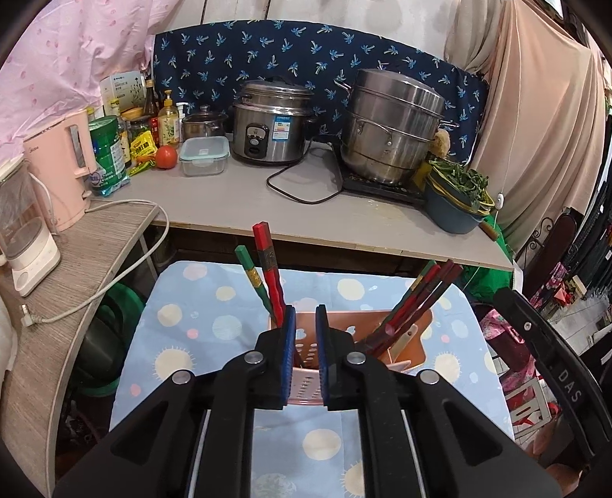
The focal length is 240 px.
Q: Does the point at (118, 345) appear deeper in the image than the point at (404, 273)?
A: Nope
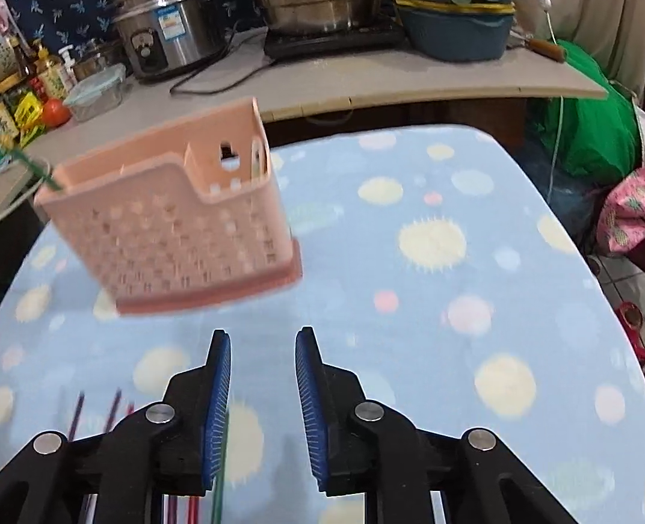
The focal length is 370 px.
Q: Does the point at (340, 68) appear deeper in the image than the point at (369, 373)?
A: Yep
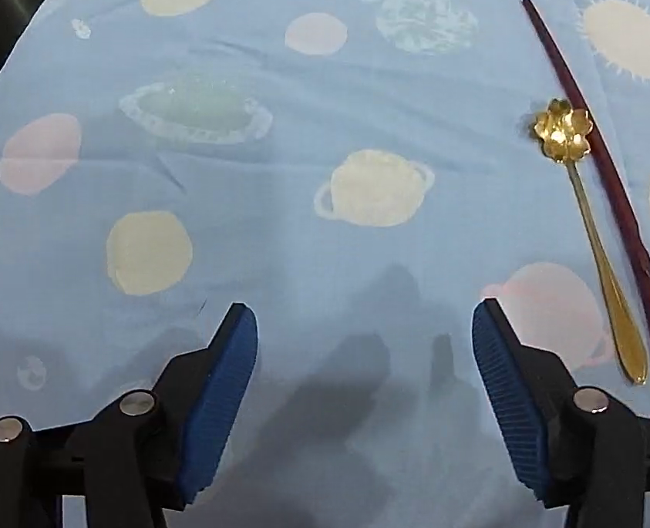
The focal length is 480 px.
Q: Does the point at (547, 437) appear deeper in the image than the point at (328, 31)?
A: Nope
